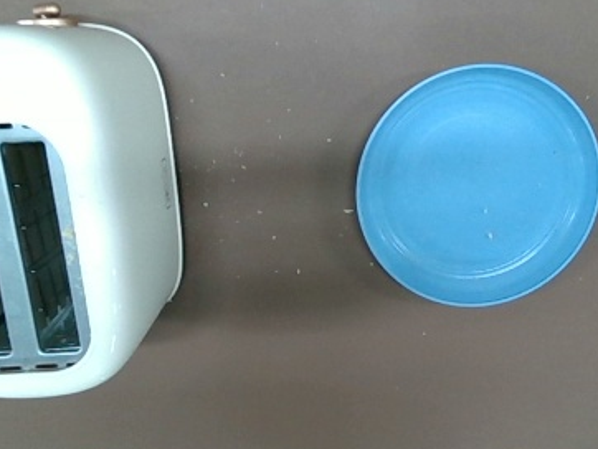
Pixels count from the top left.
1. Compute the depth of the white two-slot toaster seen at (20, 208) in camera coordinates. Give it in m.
roughly 0.386 metres
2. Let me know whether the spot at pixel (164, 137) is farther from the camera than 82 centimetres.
no
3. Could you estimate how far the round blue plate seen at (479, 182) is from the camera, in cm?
roughly 51.9 centimetres
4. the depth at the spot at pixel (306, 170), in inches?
roughly 20.7 inches
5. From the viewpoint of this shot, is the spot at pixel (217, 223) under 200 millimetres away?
no
